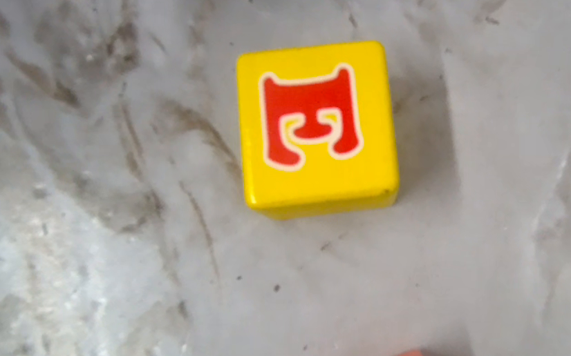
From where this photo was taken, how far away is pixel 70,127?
around 4.8 inches

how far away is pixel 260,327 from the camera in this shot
around 4.1 inches

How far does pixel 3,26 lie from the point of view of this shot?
around 5.1 inches

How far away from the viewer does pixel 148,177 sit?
around 4.5 inches

